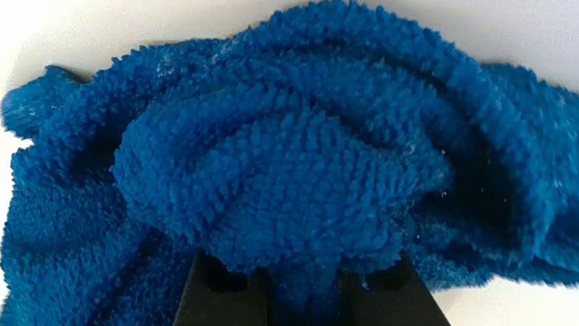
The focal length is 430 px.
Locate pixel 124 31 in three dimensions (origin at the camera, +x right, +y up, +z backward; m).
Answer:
(-0.044, 0.035, -0.113)

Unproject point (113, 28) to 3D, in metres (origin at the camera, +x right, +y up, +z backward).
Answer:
(-0.047, 0.036, -0.112)

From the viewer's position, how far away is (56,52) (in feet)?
0.385

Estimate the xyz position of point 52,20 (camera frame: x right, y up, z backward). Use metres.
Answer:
(-0.063, 0.038, -0.110)

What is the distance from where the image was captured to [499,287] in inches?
6.00

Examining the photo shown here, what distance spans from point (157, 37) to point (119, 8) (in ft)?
0.038

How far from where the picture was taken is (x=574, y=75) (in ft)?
0.431

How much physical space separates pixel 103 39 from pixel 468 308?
5.76 inches

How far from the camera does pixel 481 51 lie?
12.3 centimetres

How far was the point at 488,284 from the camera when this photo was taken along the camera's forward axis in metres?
0.152

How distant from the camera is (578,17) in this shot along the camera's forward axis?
114 millimetres

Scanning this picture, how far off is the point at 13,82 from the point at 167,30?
0.183ft

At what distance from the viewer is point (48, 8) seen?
0.107 meters

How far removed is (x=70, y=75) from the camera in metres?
0.127

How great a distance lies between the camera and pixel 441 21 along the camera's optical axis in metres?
0.114
